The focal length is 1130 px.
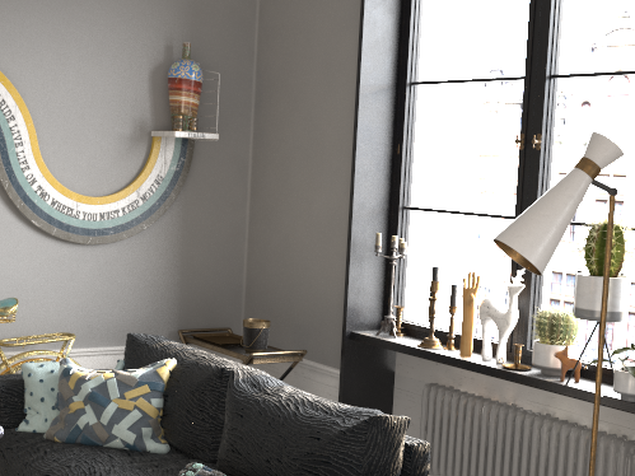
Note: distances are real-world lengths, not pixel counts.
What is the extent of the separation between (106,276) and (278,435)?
83.7 inches

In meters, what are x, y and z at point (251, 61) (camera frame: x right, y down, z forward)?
(-0.36, -0.95, 6.09)

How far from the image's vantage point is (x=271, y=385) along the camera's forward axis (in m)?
4.18

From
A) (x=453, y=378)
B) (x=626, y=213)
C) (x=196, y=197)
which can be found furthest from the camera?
(x=626, y=213)

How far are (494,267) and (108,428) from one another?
4459 centimetres

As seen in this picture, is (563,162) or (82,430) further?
(563,162)

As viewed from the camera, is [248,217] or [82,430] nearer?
[82,430]

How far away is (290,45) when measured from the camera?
19.1ft

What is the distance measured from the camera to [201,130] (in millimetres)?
5945

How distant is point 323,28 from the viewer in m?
5.60

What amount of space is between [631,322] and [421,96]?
127 feet

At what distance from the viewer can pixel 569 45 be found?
148 feet

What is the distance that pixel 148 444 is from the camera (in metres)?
4.41

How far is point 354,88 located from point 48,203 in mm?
1581

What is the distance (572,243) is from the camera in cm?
4479

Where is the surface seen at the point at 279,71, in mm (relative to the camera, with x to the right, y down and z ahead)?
(-202, -869, 5913)

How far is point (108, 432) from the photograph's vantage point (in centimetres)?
441

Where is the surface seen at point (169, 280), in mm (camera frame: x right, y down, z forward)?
(-781, 225, 5909)

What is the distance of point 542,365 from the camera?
176 inches

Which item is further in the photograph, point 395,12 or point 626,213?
point 626,213

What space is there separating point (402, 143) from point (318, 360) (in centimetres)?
115

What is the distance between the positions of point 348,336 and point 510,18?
44.0 meters

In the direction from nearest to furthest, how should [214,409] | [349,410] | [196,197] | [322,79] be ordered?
[349,410] → [214,409] → [322,79] → [196,197]
